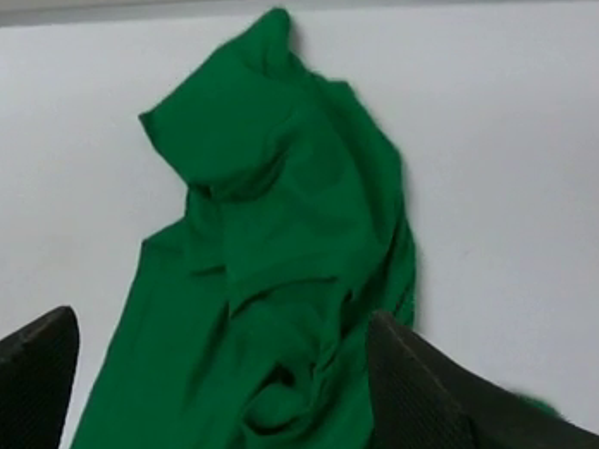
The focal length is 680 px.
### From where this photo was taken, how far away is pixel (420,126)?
530 mm

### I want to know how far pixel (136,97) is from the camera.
612 mm

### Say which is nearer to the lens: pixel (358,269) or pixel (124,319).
pixel (358,269)

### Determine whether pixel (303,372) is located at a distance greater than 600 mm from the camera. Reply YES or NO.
NO

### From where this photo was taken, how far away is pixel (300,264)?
468 mm

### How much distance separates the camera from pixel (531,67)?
525 mm

